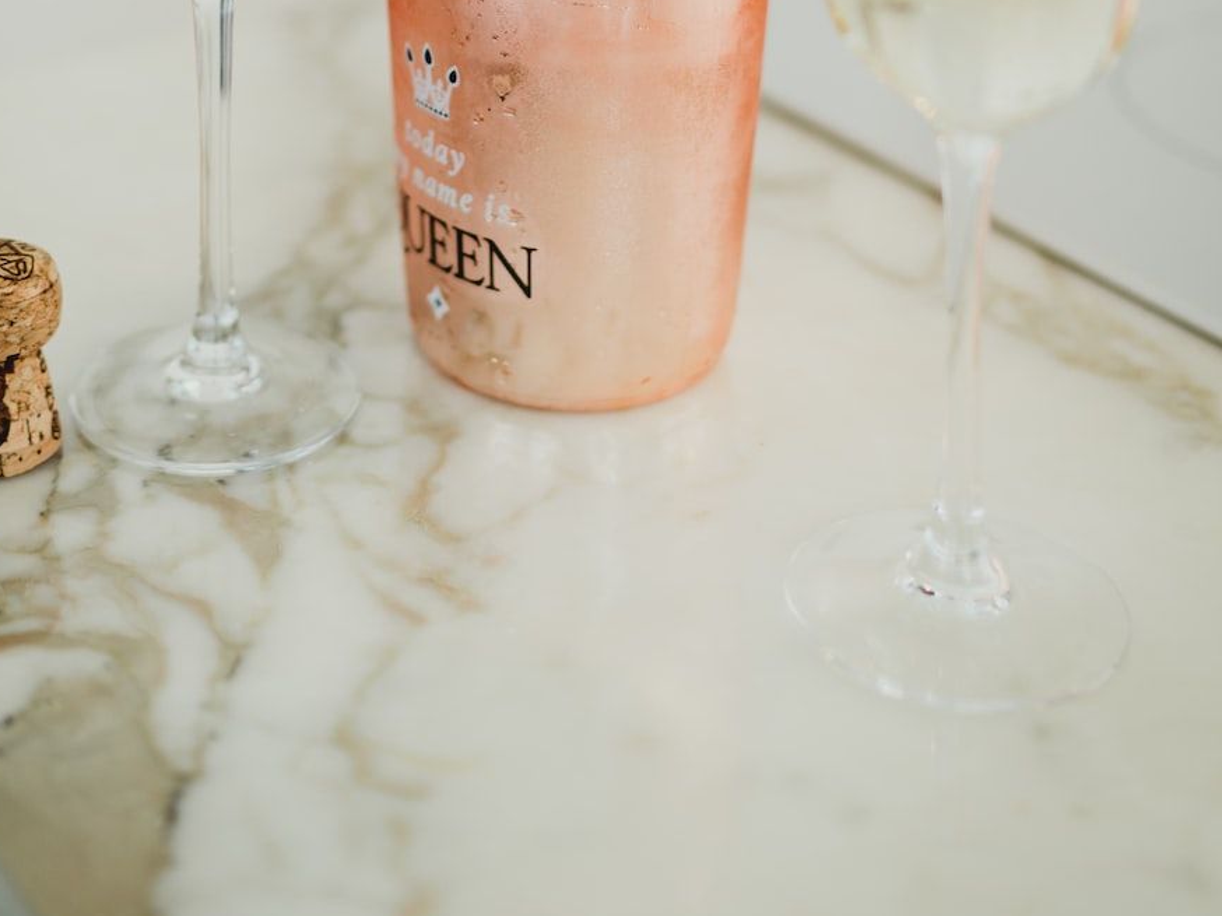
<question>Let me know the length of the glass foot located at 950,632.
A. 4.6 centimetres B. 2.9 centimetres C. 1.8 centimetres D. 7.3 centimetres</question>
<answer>D. 7.3 centimetres</answer>
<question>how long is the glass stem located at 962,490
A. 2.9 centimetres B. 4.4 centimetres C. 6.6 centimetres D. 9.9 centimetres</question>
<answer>D. 9.9 centimetres</answer>
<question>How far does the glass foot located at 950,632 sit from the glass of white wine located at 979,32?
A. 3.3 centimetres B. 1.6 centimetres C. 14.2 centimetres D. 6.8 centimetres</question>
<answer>C. 14.2 centimetres</answer>
